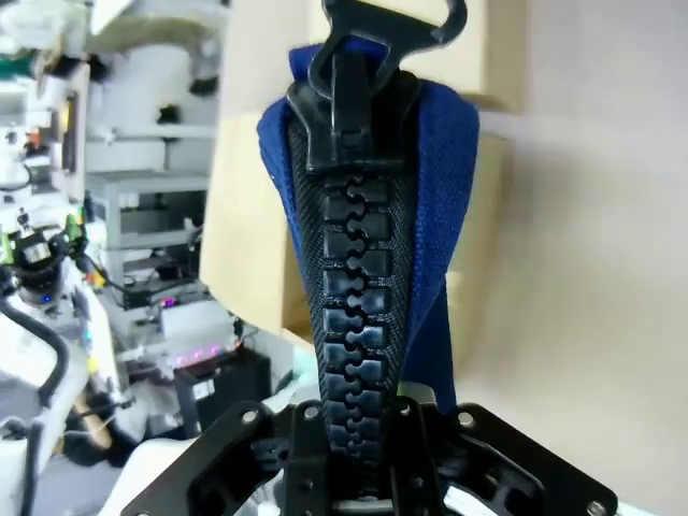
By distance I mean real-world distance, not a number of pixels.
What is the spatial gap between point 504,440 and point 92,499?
376.6 centimetres

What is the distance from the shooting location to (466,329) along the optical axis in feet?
1.116

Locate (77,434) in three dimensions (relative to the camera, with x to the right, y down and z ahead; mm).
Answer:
(-1580, 1007, 1796)

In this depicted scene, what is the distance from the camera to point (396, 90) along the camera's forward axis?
8.4 centimetres

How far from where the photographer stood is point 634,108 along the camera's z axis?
23.2 centimetres

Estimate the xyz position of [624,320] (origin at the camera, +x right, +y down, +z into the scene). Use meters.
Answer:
(0.231, 0.046, 0.264)

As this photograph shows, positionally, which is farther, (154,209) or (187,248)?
(154,209)

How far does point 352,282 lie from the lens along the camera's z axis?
0.254ft

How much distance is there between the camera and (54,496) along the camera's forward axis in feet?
7.437

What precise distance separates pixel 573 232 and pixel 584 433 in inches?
7.37

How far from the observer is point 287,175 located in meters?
0.084

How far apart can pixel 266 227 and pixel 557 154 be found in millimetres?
294

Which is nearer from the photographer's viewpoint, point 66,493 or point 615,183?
point 615,183

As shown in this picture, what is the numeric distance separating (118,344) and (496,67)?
7.089 feet

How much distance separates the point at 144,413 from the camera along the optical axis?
2059 millimetres

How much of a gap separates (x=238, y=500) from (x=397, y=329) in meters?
0.070

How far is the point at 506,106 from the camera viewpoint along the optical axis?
0.285 metres

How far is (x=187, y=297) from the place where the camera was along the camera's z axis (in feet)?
6.868

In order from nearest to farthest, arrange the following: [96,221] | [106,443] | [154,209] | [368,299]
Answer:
[368,299] < [96,221] < [106,443] < [154,209]

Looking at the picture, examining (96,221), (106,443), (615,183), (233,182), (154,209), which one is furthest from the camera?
(154,209)

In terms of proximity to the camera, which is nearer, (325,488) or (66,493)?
(325,488)

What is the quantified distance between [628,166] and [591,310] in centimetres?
12.3

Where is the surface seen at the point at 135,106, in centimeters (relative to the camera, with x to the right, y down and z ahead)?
(-190.0, -144.5, 303.5)
